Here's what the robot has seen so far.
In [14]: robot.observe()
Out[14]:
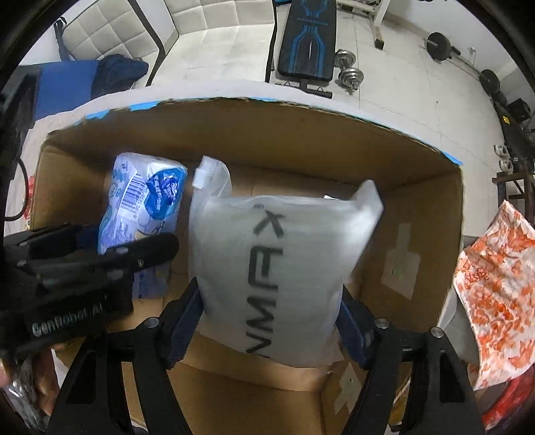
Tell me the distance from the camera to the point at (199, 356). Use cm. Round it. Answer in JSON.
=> {"value_cm": 19}
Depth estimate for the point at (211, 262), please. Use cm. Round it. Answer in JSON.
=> {"value_cm": 9}
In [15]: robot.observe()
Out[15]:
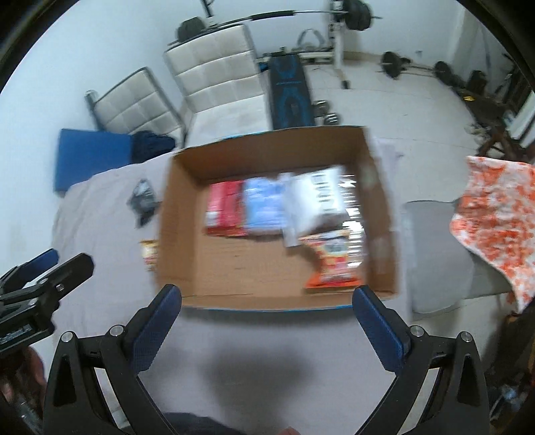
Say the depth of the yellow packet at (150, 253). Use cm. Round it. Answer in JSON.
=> {"value_cm": 36}
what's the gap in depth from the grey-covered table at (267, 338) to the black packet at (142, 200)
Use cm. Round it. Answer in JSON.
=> {"value_cm": 13}
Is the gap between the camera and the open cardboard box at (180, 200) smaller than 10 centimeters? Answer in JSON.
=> {"value": false}
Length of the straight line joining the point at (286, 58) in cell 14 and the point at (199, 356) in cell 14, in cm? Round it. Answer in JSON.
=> {"value_cm": 117}
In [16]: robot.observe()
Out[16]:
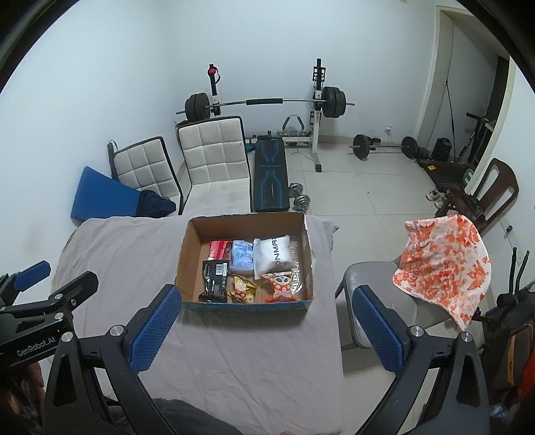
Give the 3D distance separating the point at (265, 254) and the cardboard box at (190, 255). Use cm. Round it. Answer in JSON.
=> {"value_cm": 22}
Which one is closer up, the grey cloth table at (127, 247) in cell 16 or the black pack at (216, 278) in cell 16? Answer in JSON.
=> {"value": "black pack"}
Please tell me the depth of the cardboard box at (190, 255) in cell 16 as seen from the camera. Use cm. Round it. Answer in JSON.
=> {"value_cm": 57}
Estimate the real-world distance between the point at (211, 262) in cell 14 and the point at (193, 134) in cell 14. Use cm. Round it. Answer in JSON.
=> {"value_cm": 8}
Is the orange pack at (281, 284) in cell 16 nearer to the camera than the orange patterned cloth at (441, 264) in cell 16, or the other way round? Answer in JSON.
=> {"value": "orange pack"}
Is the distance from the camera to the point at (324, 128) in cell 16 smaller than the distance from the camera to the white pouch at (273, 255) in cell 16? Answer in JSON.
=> {"value": false}
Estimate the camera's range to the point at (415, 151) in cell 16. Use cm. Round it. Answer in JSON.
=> {"value_cm": 198}
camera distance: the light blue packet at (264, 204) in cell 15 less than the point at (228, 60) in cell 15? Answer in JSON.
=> {"value": true}
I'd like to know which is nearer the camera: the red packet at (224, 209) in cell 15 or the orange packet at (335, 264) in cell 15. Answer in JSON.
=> {"value": "orange packet"}
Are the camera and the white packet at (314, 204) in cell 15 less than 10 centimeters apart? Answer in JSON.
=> {"value": false}
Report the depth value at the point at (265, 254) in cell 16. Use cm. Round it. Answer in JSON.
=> {"value_cm": 55}
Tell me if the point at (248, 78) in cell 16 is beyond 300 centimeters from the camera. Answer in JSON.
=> {"value": false}
